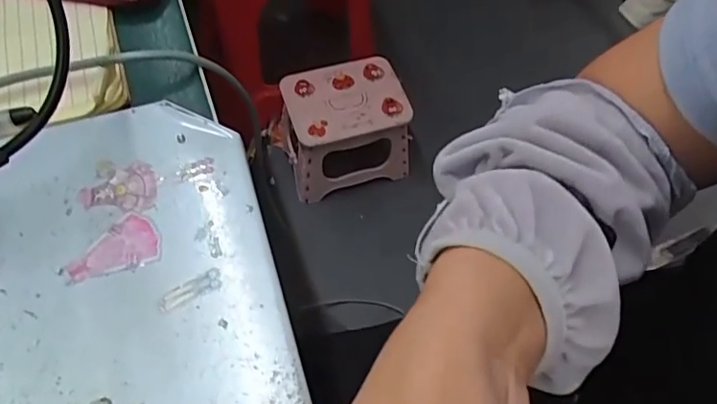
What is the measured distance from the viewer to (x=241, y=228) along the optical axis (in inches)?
10.77

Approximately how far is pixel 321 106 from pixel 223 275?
2.550 ft

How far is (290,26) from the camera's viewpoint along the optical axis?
4.375ft

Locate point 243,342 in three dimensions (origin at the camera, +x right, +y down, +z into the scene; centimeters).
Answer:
(-5.1, 6.3, 24.6)

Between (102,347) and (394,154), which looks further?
(394,154)

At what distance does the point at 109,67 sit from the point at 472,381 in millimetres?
275

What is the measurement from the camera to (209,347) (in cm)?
24.4

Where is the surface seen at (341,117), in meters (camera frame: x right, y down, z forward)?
(-0.031, -0.154, 1.008)

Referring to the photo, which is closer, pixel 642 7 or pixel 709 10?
pixel 709 10

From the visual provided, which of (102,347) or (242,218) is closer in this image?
(102,347)

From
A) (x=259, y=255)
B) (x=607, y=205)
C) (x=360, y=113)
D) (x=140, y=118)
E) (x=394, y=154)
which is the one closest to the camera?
(x=607, y=205)

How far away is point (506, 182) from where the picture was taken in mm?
223

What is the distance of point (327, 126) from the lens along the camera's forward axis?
39.01 inches

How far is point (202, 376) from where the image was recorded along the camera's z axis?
0.238 meters

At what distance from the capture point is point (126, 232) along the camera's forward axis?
0.272 m

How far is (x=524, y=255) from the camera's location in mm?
204

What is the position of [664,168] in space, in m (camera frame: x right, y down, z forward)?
(0.154, -0.017, 0.276)

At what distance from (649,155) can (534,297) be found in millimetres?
116

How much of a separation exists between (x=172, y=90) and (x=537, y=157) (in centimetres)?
28.8

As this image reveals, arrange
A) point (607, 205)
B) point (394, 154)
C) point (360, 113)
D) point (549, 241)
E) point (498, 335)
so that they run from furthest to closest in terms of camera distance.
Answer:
point (394, 154)
point (360, 113)
point (607, 205)
point (549, 241)
point (498, 335)

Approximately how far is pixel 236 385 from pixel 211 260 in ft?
0.201

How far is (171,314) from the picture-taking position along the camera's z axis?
25.2 centimetres

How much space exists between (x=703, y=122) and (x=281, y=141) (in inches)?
38.39
